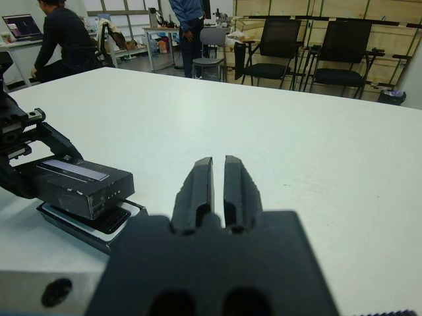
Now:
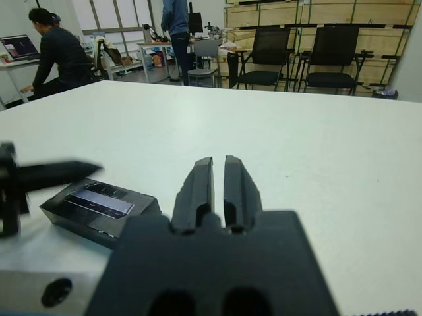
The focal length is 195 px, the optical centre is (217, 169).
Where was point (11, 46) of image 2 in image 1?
[14, 25]
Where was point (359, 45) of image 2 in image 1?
[371, 42]
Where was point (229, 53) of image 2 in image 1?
[236, 43]
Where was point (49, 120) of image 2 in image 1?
[48, 107]
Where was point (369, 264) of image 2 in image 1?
[360, 282]
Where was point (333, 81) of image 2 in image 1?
[341, 79]
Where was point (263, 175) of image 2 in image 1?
[261, 180]
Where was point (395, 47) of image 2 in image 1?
[408, 46]
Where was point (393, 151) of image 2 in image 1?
[395, 161]
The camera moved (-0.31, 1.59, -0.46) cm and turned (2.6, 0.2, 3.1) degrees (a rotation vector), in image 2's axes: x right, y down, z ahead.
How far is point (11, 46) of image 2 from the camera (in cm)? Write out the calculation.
In image 1: (14, 25)
Lens distortion: too large to triangulate
Depth by eye ≈ 208.5 cm
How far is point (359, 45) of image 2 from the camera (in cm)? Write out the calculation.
In image 1: (371, 42)
Lens distortion: small
Without the rotation = (371, 42) rotated by (-2.6, -0.2, -3.1) degrees = (359, 47)
Parallax in y = 47 - 45 = 2 px, too small to triangulate
Depth by eye ≈ 208.5 cm
